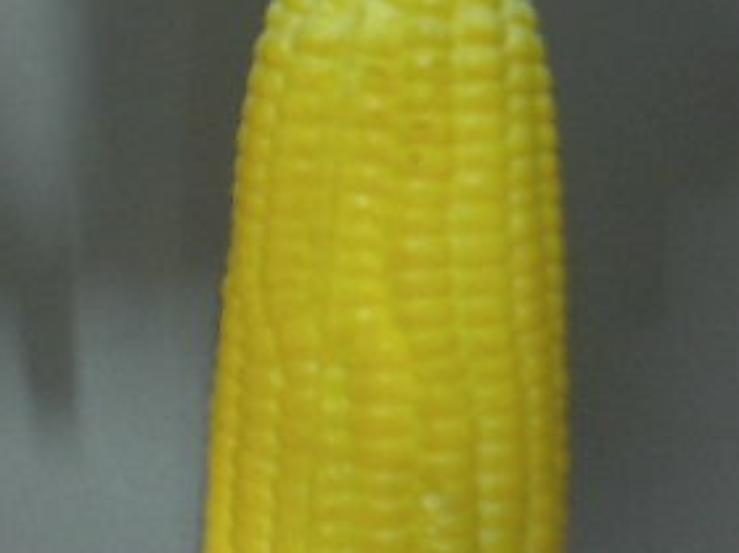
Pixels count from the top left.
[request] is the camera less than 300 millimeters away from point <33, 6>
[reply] Yes
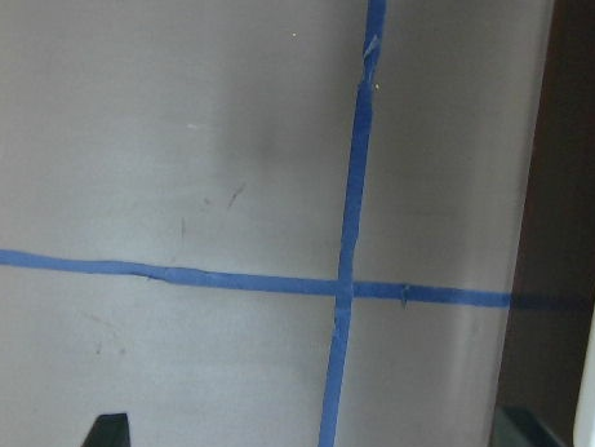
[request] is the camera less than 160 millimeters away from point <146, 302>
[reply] No
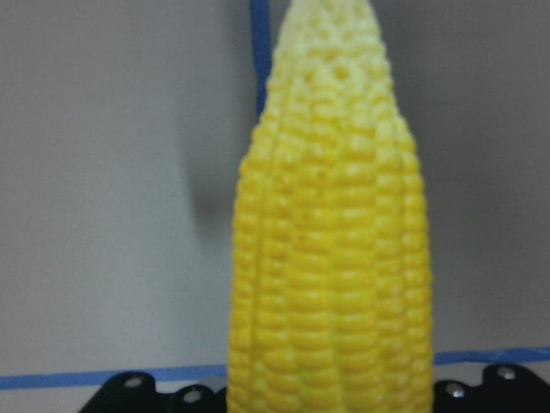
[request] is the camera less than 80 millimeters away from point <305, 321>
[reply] No
